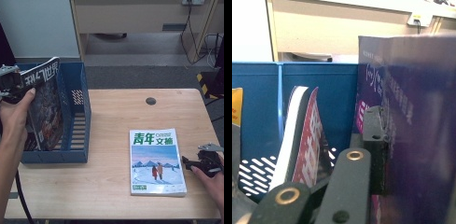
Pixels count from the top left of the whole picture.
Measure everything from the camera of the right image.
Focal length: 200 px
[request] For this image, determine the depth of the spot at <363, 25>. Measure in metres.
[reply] 1.391 metres
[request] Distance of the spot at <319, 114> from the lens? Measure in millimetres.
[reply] 249 millimetres
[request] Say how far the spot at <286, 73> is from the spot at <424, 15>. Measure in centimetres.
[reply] 150.0 centimetres
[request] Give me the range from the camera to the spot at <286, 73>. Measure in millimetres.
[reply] 208 millimetres
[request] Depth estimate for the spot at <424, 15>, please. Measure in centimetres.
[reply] 139.5 centimetres
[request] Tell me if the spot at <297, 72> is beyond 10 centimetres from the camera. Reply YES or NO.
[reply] YES
